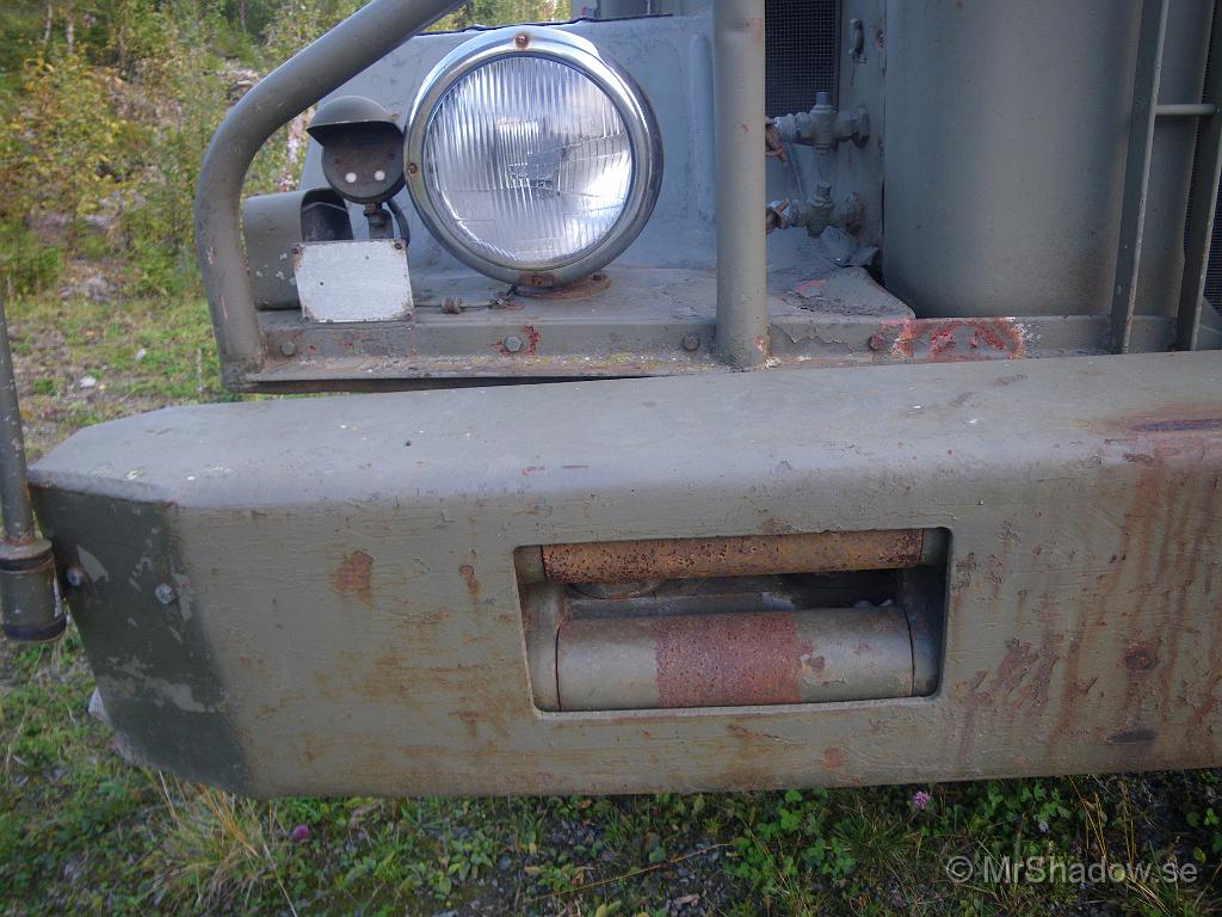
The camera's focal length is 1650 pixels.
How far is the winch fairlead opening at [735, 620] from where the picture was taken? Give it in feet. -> 3.9 feet
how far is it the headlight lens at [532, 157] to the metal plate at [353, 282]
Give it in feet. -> 0.6 feet
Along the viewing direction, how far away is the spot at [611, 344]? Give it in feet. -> 4.3 feet
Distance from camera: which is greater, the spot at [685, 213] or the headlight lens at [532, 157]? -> The spot at [685, 213]
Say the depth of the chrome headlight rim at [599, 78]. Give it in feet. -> 4.1 feet
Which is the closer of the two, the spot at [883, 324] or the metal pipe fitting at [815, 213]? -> The spot at [883, 324]
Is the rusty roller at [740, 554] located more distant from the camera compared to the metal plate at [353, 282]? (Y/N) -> N
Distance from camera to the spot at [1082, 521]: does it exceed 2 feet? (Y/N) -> Y
